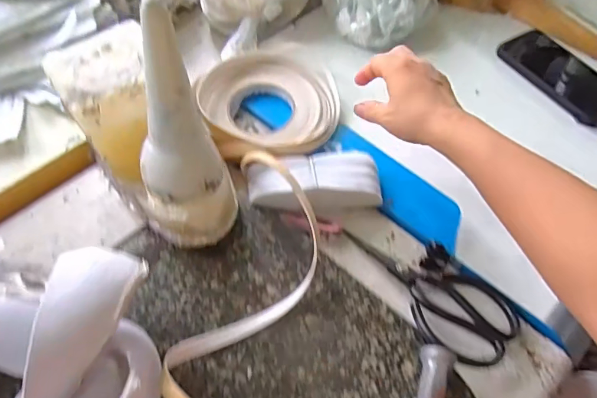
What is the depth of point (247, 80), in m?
0.49
